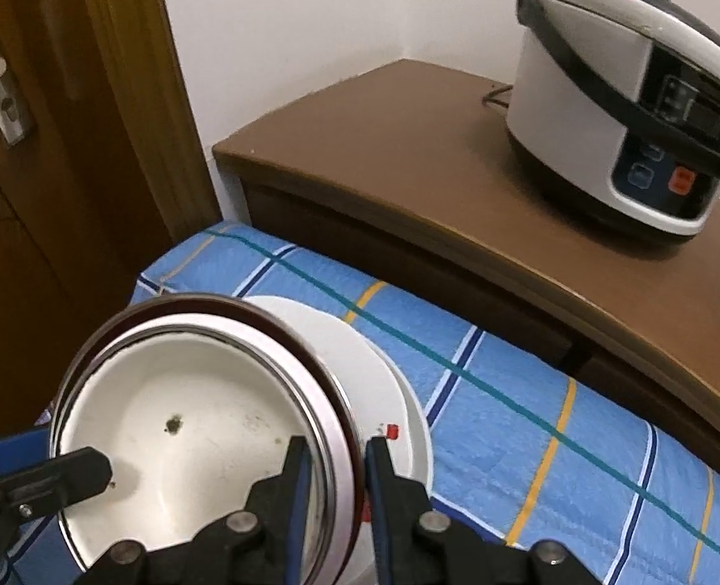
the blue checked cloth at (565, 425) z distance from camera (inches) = 8
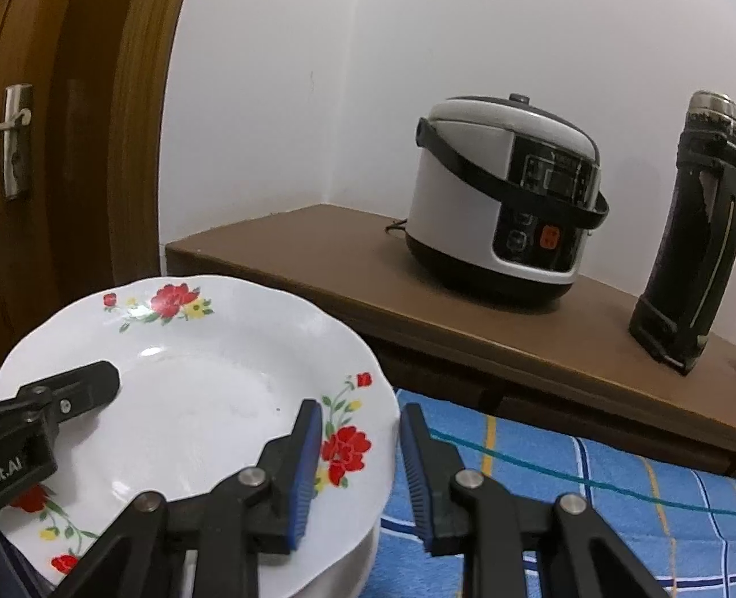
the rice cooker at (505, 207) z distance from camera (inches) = 11
